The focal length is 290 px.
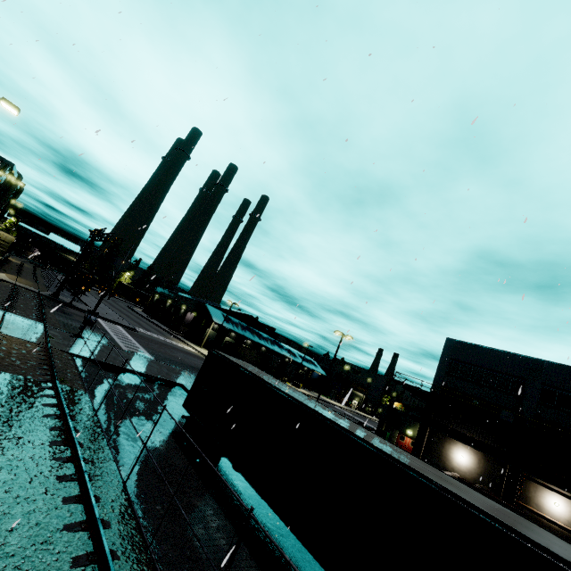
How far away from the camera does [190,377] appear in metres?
23.5

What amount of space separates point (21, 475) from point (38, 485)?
0.45 meters

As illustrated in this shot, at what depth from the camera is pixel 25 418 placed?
8.09 meters

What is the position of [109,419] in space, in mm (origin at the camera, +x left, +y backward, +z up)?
(6558, -10625, -4997)

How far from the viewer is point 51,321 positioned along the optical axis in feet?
69.7

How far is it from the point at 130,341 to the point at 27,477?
82.1ft

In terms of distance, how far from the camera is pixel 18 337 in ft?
46.8

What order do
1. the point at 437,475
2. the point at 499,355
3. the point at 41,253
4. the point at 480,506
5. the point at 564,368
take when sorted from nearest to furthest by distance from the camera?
the point at 480,506 < the point at 437,475 < the point at 564,368 < the point at 499,355 < the point at 41,253

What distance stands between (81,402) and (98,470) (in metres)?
4.31

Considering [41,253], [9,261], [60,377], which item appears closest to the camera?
[60,377]

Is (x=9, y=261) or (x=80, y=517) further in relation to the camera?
(x=9, y=261)

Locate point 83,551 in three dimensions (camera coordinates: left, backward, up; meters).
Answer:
(3.61, -5.10, -4.76)

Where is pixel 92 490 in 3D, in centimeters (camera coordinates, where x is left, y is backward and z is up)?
(446, -659, -473)

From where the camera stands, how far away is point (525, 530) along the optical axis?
5.28 metres

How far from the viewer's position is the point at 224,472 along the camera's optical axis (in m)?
11.4

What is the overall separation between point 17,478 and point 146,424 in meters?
6.82

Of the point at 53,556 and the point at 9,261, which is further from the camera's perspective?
the point at 9,261

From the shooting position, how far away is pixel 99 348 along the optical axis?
19438 mm

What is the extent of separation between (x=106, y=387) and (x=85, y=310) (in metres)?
24.8

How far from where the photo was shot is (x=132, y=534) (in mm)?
6027

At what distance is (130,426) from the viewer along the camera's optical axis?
36.9ft

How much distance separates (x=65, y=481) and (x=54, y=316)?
23.0 m
